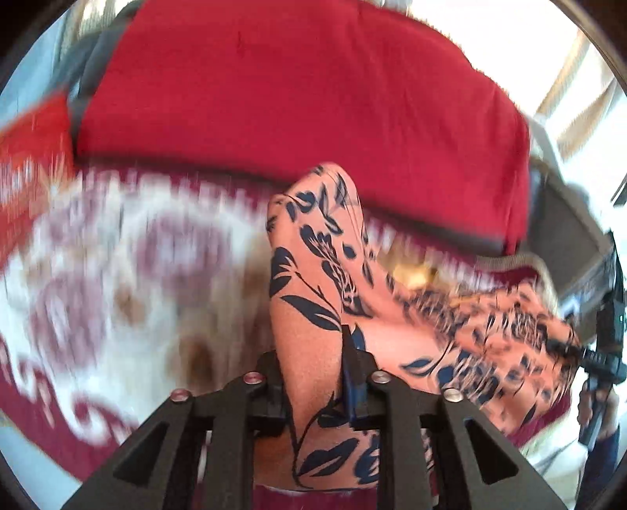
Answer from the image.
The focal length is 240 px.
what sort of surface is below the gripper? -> it looks like a surface covered with a patterned cloth in white and deep red.
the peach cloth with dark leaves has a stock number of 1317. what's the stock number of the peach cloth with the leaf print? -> 1317
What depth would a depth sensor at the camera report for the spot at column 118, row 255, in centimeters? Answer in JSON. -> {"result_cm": 21.8}
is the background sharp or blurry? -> fairly blurry
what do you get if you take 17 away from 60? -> taking 17 away from 60 leaves 43.
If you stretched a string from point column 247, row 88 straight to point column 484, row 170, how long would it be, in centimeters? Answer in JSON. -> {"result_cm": 57.2}
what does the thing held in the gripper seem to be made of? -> soft fabric
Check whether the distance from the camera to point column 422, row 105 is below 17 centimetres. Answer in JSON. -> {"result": false}
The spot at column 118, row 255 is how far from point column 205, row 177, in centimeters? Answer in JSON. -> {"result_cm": 22.1}
